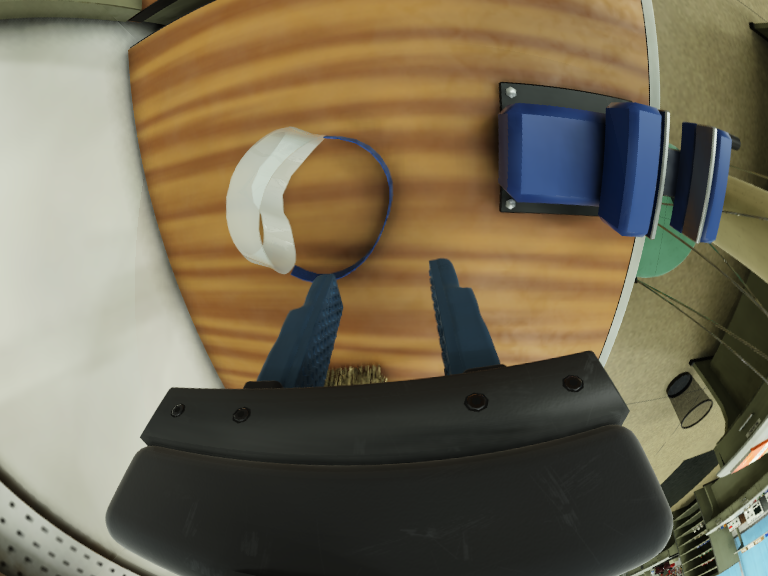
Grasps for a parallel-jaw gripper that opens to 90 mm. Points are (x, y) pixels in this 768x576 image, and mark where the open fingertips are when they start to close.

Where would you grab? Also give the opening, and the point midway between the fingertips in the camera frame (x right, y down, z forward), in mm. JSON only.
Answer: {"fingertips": [[374, 169], [395, 157]], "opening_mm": 25, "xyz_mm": [1, -128, 308]}

